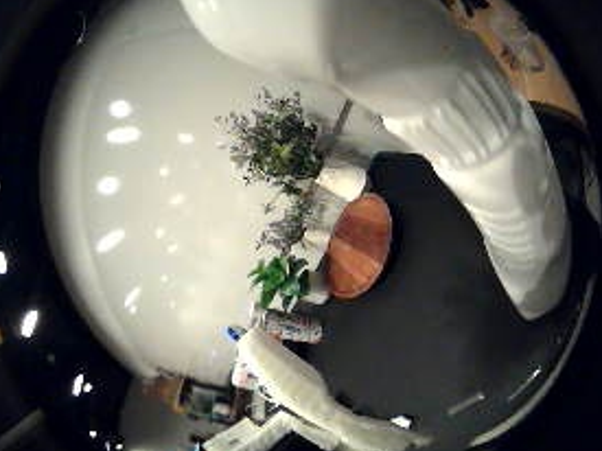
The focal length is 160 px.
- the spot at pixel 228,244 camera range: 637 millimetres
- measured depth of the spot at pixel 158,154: 464 millimetres
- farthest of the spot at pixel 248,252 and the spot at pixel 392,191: The spot at pixel 248,252
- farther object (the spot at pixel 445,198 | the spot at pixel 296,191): The spot at pixel 296,191
